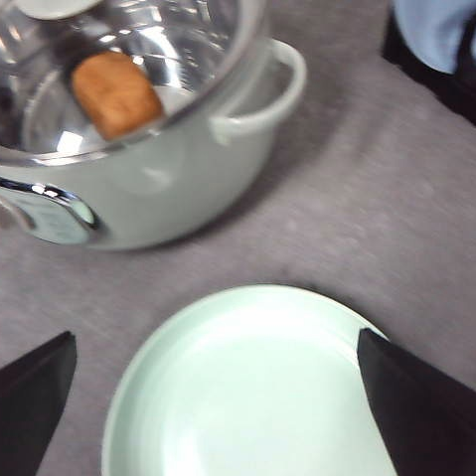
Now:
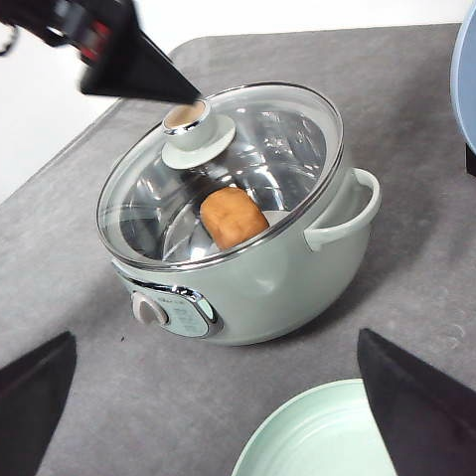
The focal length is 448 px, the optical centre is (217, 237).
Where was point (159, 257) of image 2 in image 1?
[16, 144]
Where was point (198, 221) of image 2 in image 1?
[69, 95]
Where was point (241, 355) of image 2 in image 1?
[127, 259]
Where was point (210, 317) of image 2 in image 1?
[89, 222]
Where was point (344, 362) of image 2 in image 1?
[242, 265]
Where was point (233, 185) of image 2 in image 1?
[115, 49]
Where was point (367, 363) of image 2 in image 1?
on the gripper
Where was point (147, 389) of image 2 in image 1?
[13, 300]
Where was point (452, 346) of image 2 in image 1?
[351, 247]
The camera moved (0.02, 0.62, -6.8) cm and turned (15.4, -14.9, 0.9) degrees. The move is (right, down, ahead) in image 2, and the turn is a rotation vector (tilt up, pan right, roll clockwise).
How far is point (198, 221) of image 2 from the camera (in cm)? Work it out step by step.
In image 1: (69, 95)
Lens distortion: small
Without the rotation = (69, 95) rotated by (-15.4, 14.9, -0.9) degrees = (194, 225)
Shift in x = 194 - 198 = -4 px, too small to triangulate
Depth ~ 50.9 cm
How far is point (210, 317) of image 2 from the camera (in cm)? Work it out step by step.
In image 1: (89, 222)
Lens distortion: small
Without the rotation = (89, 222) rotated by (-15.4, 14.9, -0.9) degrees = (208, 344)
Shift in y = 344 - 317 = 27 px
Pixels from centre = 344 - 237 = 107 px
Depth = (focal length * move down - pixels from centre * move ahead) / shift = (448 * 0.62 - 107 * (-6.8)) / 27 = (277.76 - (-727.6)) / 27 = 1005.36 / 27 = 37.2 cm
